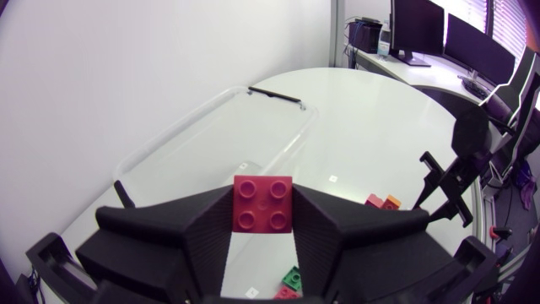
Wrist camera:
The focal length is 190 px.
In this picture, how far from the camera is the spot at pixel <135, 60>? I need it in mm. ~391 millimeters
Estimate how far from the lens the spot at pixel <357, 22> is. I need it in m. ~1.100 meters
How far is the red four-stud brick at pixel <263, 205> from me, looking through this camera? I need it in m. ~0.095 meters
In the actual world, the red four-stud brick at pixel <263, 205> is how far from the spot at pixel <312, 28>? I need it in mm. ~1232 millimeters
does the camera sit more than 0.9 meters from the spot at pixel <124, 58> no
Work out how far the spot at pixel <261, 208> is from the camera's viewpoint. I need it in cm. ~9.5 centimeters
